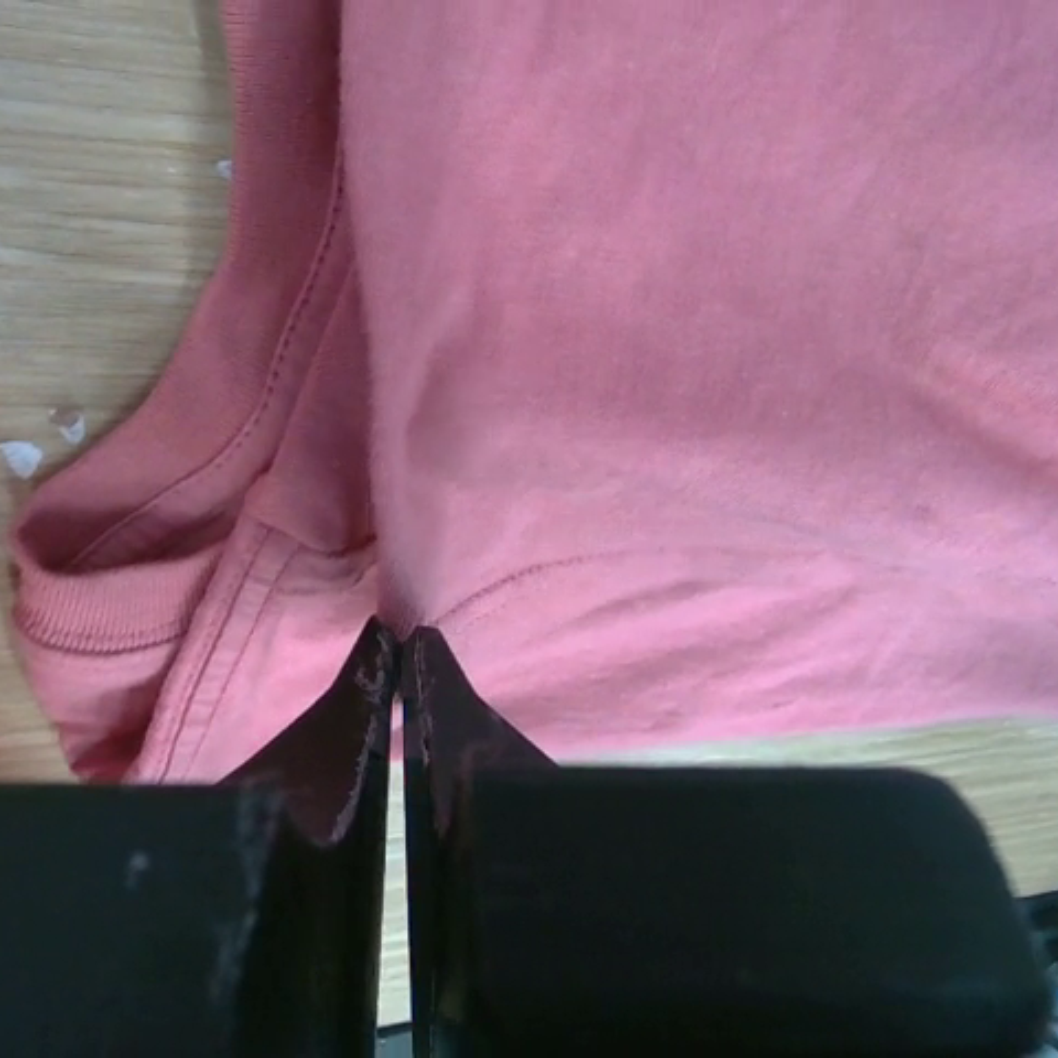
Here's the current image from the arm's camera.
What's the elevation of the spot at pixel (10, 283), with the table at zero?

The spot at pixel (10, 283) is 0.0 cm above the table.

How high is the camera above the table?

The camera is 13.8 cm above the table.

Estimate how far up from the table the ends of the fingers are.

The tool tip's height over the table is 3.5 cm.

